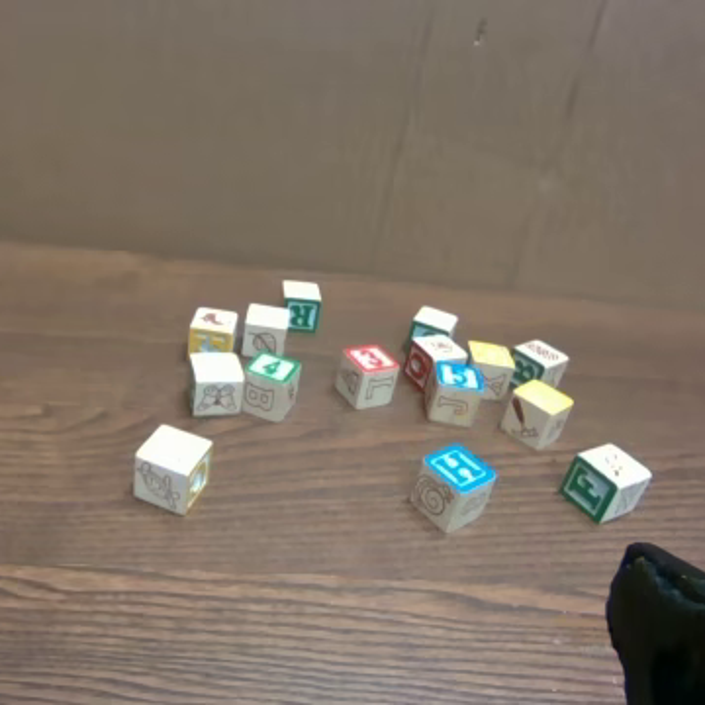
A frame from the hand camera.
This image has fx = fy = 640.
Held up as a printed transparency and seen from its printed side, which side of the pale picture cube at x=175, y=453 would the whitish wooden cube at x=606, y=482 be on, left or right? Right
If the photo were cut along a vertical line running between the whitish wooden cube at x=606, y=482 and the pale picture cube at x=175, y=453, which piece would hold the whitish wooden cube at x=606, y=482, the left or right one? Right
